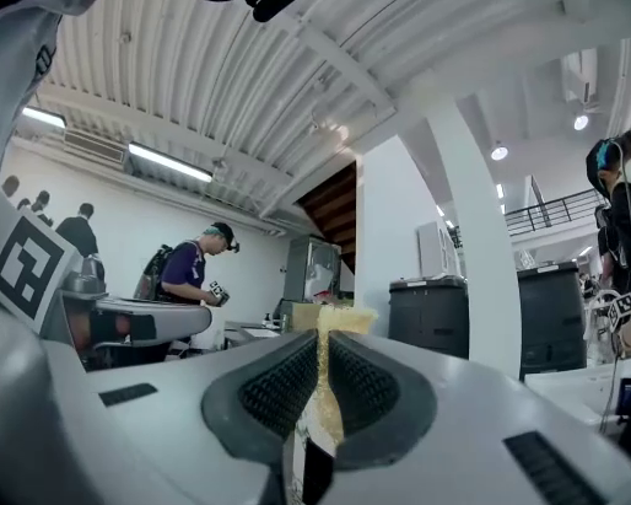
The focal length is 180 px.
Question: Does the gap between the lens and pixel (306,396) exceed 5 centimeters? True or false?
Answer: True.

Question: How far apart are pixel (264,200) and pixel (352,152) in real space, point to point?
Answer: ~216 centimeters.

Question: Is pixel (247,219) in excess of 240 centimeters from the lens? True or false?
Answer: True.

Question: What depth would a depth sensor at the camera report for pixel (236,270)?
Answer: ~389 centimeters.

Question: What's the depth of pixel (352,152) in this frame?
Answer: ~191 centimeters.

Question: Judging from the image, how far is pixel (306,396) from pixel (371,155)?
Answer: ~242 centimeters.

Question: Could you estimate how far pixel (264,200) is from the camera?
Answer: ~352 centimeters.

